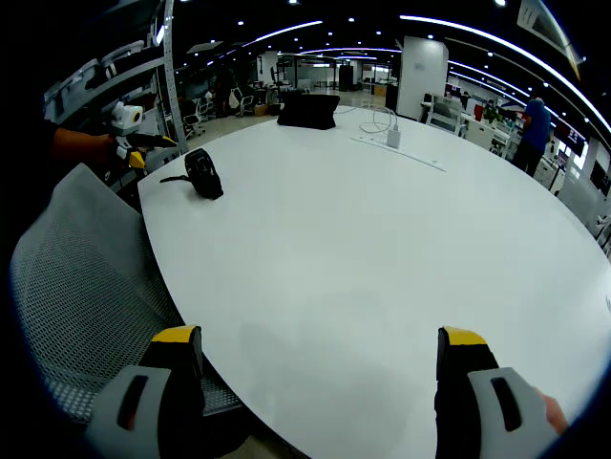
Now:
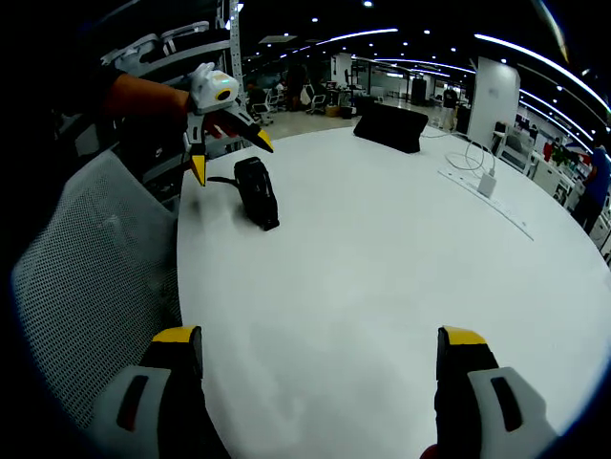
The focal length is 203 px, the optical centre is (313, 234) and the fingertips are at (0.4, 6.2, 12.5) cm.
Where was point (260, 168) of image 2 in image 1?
[204, 155]
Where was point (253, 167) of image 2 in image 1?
[199, 155]
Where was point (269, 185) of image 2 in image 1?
[212, 166]
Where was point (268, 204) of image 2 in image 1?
[213, 180]
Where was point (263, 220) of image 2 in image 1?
[211, 193]
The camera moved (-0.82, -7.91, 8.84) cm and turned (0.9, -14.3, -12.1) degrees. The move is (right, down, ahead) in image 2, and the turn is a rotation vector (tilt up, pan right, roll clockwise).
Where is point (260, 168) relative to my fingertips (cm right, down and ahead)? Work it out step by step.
Same point in image 1: (204, 155)
Lens distortion: too large to triangulate
Estimated depth ≈ 26.9 cm
Right of the camera ≈ -7.5 cm
Down from the camera ≈ -9.3 cm
From the fingertips = (right, down, depth) - fingertips = (-7.5, -9.3, 26.9) - (0.4, 6.2, 12.5) = (-7.9, -15.5, 14.4) cm
Between the fingers? no
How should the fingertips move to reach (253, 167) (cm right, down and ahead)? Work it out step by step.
Same point in image 1: (199, 155)
Lens distortion: too large to triangulate
Estimated depth ≈ 26.4 cm
Right of the camera ≈ -8.3 cm
Down from the camera ≈ -9.3 cm
From the fingertips = (right, down, depth) - fingertips = (-8.3, -9.3, 26.4) - (0.4, 6.2, 12.5) = (-8.7, -15.5, 13.9) cm
Between the fingers? no
